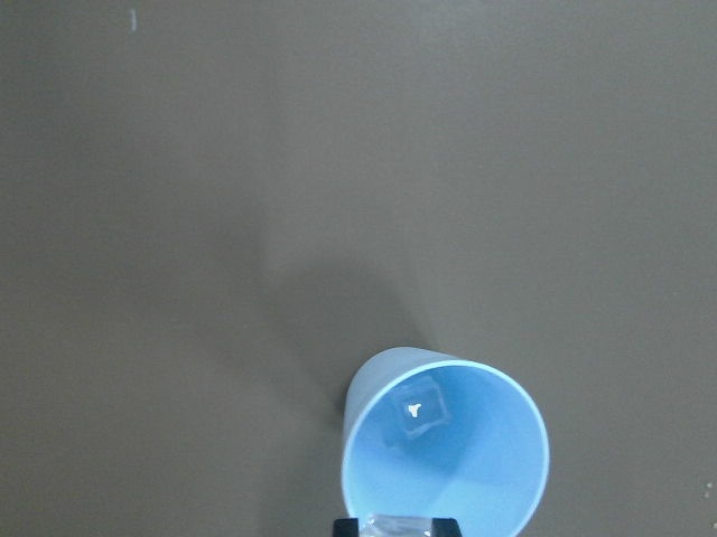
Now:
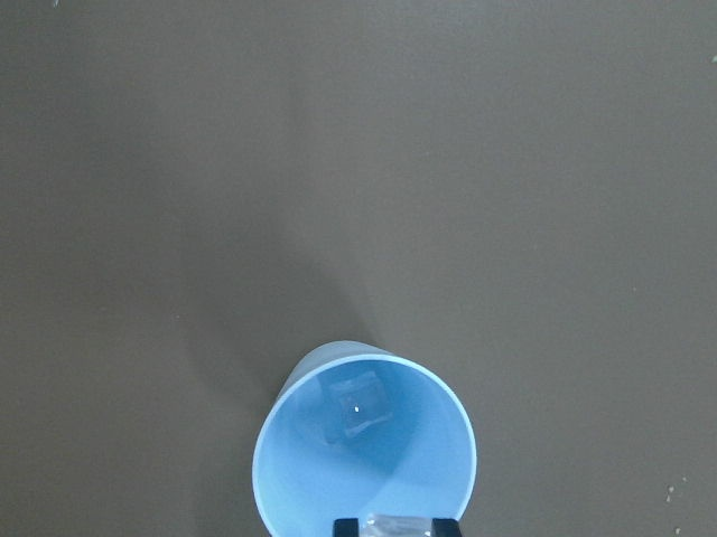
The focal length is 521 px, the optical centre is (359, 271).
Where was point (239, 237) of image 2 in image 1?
[303, 249]
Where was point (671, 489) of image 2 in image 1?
[709, 485]
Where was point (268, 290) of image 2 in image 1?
[330, 299]
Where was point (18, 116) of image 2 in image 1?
[96, 137]
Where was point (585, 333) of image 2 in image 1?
[628, 337]
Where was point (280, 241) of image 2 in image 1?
[341, 252]
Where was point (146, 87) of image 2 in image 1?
[216, 108]
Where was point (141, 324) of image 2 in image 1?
[212, 333]
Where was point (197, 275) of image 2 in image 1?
[264, 286]
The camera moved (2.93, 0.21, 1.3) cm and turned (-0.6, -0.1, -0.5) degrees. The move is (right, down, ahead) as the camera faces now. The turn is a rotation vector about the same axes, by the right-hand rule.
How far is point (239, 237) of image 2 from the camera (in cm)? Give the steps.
Same point in image 1: (303, 249)
Lens distortion: small
Without the rotation = (303, 249) rotated by (0.6, 0.1, 0.5) degrees = (304, 243)
Disparity in x = 304 - 239 = 65 px
Pixels from centre = 304 - 359 = -55 px
Depth = (focal length × move right - pixels from centre × move ahead) / disparity = (521 × 2.93 - (-55) × 1.3) / 65 = (1526.53 - (-71.5)) / 65 = 1598.03 / 65 = 24.6 cm
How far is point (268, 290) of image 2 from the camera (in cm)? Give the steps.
Same point in image 1: (330, 299)
Lens distortion: small
Without the rotation = (330, 299) rotated by (0.6, 0.1, 0.5) degrees = (331, 293)
Disparity in x = 331 - 268 = 63 px
Pixels from centre = 331 - 359 = -28 px
Depth = (focal length × move right - pixels from centre × move ahead) / disparity = (521 × 2.93 - (-28) × 1.3) / 63 = (1526.53 - (-36.4)) / 63 = 1562.93 / 63 = 24.8 cm
